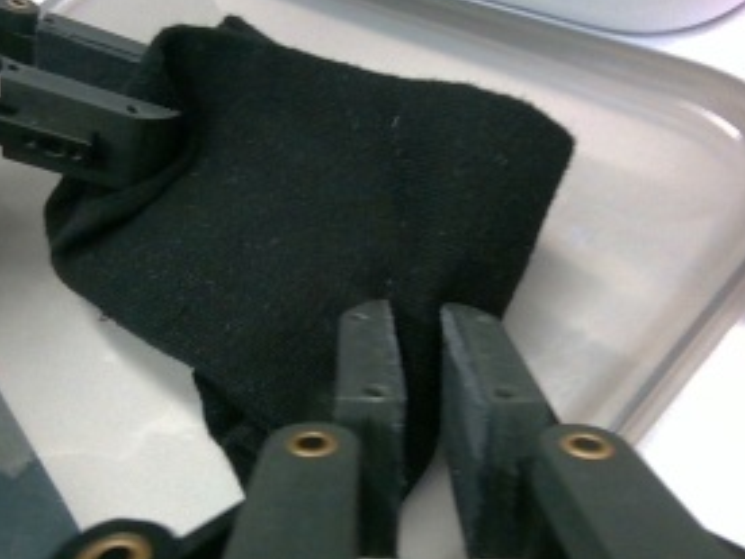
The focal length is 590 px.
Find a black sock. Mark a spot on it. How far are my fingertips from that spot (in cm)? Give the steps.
Where the fingertips would meet: pixel (411, 358), depth ≈ 11.2 cm
Black sock: pixel (357, 184), depth ≈ 11.9 cm
Ahead = object depth - fingertip depth = 11.9 - 11.2 = 0.7 cm
Right of the fingertips ≈ -1.0 cm
Down from the fingertips ≈ -3.5 cm
Straight-line distance = sqrt(ahead^2 + right^2 + down^2) = sqrt(0.7^2 + (-1.0)^2 + (-3.5)^2) = 3.7 cm
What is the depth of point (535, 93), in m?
0.154
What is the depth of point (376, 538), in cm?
7.2
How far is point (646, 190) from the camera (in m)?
0.129
